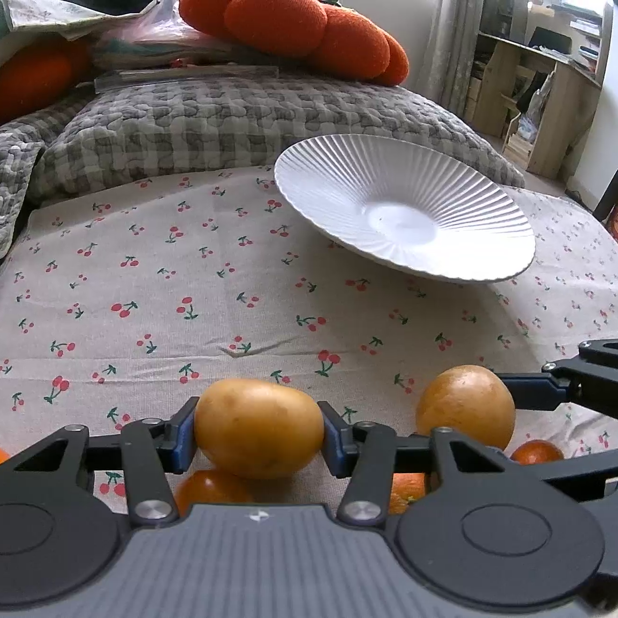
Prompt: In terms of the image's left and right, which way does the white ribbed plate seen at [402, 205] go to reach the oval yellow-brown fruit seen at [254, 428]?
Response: left

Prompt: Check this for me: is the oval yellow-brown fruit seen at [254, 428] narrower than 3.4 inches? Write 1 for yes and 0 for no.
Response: 1

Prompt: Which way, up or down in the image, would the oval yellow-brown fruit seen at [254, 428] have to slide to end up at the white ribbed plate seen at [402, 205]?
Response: up

